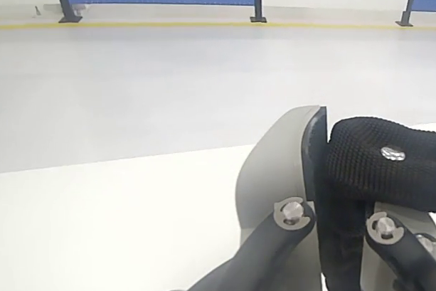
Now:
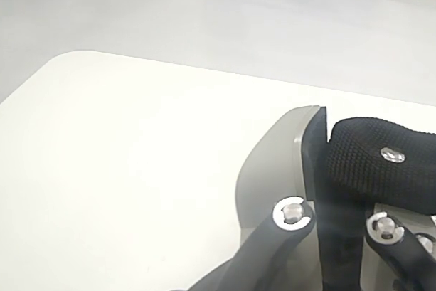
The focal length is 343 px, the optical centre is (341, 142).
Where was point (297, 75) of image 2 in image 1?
[201, 135]
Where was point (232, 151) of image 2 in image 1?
[148, 245]
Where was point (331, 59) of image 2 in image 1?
[232, 109]
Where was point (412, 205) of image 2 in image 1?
moved
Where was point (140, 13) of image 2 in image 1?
[5, 113]
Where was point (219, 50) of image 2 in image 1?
[108, 131]
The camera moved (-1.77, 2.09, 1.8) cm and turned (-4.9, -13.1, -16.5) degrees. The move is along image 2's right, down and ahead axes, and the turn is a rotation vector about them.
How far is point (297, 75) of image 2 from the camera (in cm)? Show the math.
Same point in image 1: (201, 135)
Lens distortion: small
Corrected for the turn = (201, 135) rotated by (4.9, 13.1, 16.5) degrees = (295, 80)
Disparity in y = 80 - 75 = 5 px, too small to triangulate
Depth by eye ~ 178.4 cm
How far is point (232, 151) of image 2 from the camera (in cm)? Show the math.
Same point in image 1: (148, 245)
Lens distortion: too large to triangulate
Depth by eye ~ 48.2 cm
